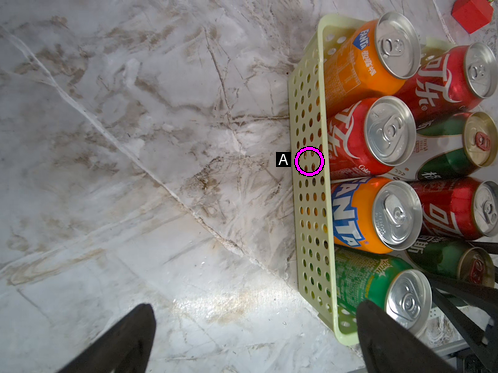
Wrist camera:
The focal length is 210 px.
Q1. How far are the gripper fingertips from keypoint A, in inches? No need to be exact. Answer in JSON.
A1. {"result_in": 7}

